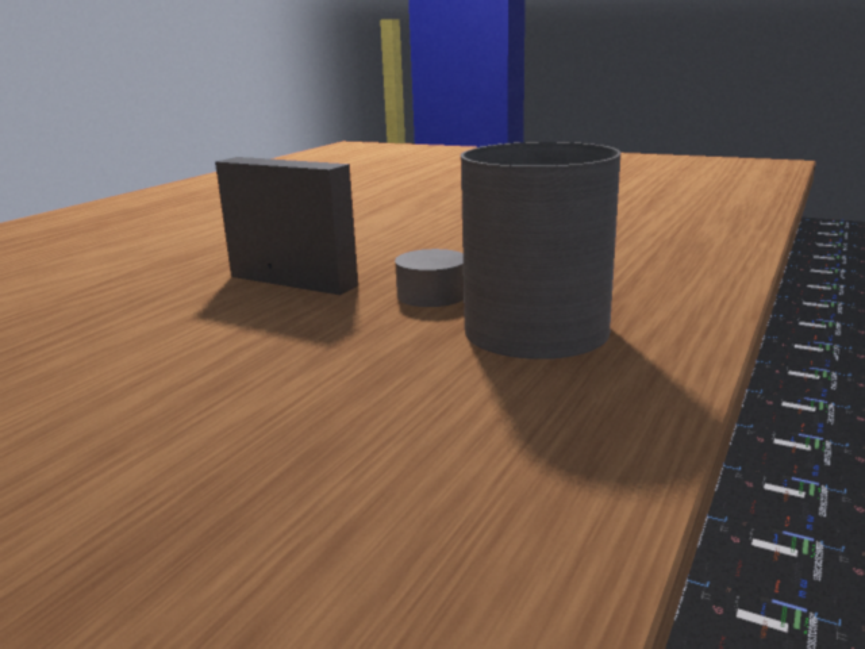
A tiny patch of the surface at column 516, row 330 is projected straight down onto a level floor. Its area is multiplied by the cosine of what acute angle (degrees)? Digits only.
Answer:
90
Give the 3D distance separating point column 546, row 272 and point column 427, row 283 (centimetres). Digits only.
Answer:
12.1
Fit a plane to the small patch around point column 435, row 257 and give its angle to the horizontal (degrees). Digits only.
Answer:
0
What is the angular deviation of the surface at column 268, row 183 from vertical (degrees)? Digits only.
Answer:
0
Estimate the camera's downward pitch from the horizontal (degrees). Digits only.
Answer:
21
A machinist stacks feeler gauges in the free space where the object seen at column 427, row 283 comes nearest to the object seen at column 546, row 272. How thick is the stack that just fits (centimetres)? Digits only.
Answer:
2.8
